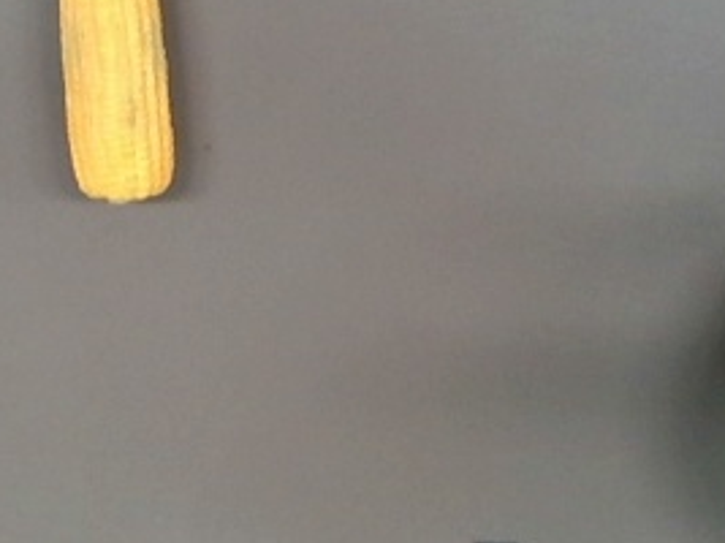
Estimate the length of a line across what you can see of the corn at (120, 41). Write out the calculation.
Physical span ≈ 4.7 cm
Endpoints: (63, 46), (160, 38)
Span in the image = √((160 - 63)² + (46 - 38)²) = 97 px
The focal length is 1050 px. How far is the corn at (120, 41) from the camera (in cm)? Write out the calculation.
Depth = focal length × physical span / span in the image = 1050 × 4.7 / 97 = 50.9 cm
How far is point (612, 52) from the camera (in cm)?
54.0
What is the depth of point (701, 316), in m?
0.569
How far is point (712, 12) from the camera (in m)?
0.534
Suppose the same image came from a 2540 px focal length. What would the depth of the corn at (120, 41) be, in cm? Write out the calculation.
Depth = focal length × physical span / span in the image = 2540 × 4.7 / 97 = 123.1 cm
